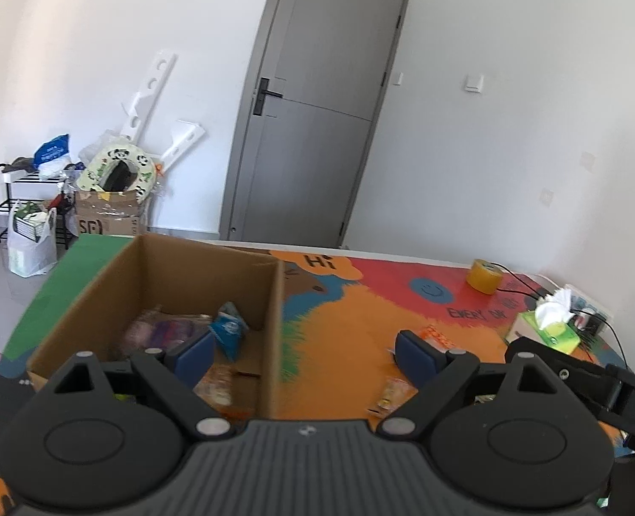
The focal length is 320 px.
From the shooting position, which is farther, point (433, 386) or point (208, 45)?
point (208, 45)

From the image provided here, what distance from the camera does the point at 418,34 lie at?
4.840ft

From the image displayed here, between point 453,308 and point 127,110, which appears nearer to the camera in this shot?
point 453,308

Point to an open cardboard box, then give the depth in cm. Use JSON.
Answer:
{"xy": [190, 269], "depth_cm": 30.9}

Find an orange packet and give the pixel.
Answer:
[435,337]

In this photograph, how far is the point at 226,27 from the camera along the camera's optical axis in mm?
1386

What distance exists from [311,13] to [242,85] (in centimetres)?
62.5

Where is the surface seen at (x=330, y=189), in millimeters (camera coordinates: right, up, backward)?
(85, 459, -2087)

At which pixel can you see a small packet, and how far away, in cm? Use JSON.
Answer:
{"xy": [390, 393], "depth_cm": 30.3}

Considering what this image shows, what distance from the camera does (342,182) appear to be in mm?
2088

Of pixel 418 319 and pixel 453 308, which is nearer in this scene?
pixel 418 319

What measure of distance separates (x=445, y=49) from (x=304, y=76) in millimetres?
838

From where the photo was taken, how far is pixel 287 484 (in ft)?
0.14

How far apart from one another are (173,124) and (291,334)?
1.67 metres

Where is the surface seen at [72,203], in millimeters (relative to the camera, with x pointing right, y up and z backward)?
(-1387, 311, -1384)

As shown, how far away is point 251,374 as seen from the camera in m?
0.29

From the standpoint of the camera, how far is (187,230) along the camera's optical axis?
75.38 inches

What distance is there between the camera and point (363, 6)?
1.52 metres

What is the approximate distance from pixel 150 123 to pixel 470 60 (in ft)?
5.63

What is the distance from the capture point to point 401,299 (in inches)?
20.60
